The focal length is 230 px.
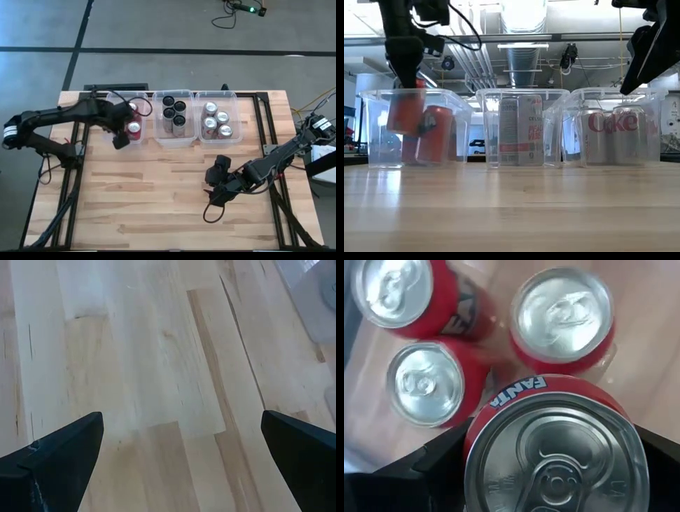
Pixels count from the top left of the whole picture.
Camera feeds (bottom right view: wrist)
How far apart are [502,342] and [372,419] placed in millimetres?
203

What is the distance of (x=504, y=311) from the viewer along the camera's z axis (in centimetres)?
25.5

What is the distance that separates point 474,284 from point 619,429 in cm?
24.3

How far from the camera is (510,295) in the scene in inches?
9.93

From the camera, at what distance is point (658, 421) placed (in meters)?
0.232

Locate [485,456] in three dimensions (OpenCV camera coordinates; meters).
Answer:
(-0.008, 0.023, 0.073)

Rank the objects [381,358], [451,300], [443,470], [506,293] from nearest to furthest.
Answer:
[443,470]
[451,300]
[506,293]
[381,358]

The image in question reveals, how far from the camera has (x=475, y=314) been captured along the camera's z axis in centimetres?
20.7

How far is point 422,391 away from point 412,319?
0.150 feet

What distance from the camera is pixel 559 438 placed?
0.232 ft

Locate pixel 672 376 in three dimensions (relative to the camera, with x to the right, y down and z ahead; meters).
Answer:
(0.167, -0.010, 0.225)

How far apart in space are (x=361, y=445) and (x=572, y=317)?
0.325 metres

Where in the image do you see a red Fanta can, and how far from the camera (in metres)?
[555,449], 0.071 metres

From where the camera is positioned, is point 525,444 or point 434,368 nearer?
point 525,444

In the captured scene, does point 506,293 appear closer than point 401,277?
No

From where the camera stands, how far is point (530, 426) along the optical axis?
7.2 centimetres

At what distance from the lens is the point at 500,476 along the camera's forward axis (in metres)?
0.073

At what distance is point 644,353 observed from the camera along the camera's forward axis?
0.750ft
